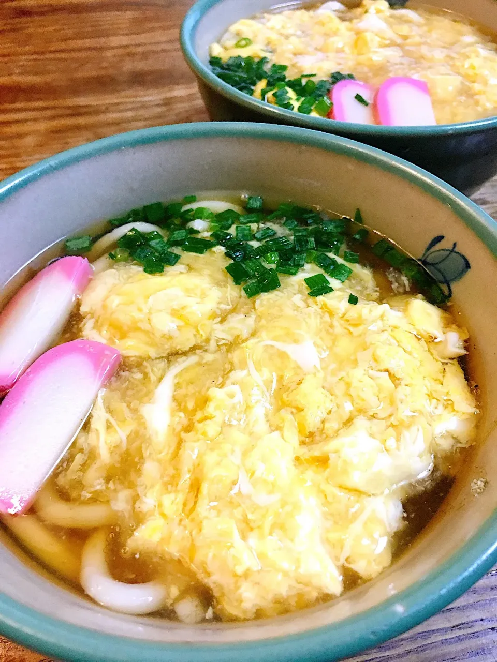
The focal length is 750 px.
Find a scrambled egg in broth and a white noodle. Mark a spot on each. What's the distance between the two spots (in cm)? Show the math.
Scrambled egg in broth: at (265, 427), depth ≈ 21.3 cm
White noodle: at (115, 588), depth ≈ 19.6 cm
Gap across the image ≈ 5.6 cm
Depth gap = 21.3 - 19.6 = 1.7 cm
Total distance = √(gap across the image² + depth gap²) = √(5.6² + 1.7²) = 5.9 cm
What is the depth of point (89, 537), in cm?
20.9
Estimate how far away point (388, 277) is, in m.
0.259
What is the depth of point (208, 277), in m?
0.252
